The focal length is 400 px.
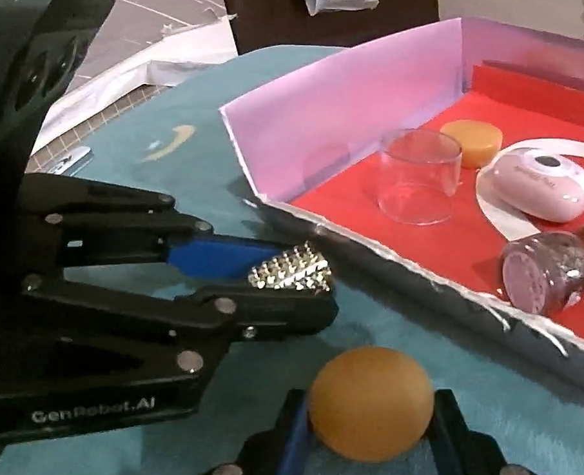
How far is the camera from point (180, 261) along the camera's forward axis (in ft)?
0.507

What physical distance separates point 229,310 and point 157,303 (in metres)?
0.022

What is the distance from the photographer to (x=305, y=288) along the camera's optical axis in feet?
0.479

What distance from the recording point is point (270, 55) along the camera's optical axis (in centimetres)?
55.3

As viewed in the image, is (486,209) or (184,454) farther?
(486,209)

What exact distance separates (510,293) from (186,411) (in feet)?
0.386

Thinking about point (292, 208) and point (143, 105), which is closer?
point (292, 208)

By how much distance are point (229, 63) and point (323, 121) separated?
1.466ft

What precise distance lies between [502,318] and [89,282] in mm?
231

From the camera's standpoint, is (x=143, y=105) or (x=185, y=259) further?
(x=143, y=105)

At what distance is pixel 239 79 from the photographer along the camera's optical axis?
0.483 m

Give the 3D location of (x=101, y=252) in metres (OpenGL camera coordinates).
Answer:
(-0.077, -0.003, -0.147)

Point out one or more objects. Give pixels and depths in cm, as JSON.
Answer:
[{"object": "tan egg-shaped ball", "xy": [371, 403], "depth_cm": 9.5}]

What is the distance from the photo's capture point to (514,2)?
3.116 ft

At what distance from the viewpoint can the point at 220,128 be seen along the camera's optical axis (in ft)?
1.164

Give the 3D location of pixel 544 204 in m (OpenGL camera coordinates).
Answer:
(0.113, 0.019, -0.154)

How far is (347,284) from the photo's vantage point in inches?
6.61

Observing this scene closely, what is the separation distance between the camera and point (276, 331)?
13.1 centimetres
